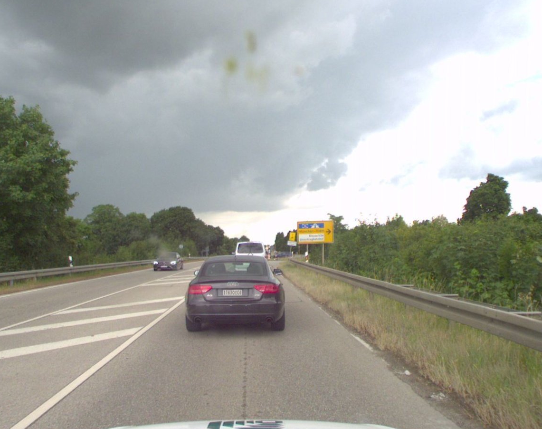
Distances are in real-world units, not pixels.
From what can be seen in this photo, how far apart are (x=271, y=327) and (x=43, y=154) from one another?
1849cm

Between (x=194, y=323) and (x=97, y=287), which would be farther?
(x=97, y=287)

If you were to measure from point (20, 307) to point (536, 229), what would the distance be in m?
27.2

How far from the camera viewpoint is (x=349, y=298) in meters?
11.5

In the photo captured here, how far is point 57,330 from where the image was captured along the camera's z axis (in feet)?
27.8

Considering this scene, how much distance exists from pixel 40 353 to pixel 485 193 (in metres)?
36.6

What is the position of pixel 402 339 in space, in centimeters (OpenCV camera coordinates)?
(187, 180, 673)

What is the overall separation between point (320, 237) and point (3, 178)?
19.3m

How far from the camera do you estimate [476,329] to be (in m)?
6.05

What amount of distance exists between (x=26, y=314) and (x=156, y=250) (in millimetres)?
44880

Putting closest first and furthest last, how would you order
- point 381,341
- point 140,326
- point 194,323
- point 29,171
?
point 381,341
point 194,323
point 140,326
point 29,171

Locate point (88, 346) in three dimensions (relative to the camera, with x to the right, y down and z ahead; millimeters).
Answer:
(-2892, 2063, 6934)

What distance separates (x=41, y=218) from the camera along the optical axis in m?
23.0

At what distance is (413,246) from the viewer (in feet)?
122

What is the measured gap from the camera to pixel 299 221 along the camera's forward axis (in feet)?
103

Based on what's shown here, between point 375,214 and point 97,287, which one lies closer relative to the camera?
point 97,287

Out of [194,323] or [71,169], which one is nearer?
[194,323]

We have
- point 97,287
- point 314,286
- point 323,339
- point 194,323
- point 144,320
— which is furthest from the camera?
point 97,287

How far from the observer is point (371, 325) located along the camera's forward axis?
25.6ft

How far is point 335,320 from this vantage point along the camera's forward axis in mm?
9479

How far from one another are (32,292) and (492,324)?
16173 millimetres

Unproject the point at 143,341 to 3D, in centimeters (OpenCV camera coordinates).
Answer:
(-212, 206, 732)

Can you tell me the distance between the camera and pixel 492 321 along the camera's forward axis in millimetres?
5347
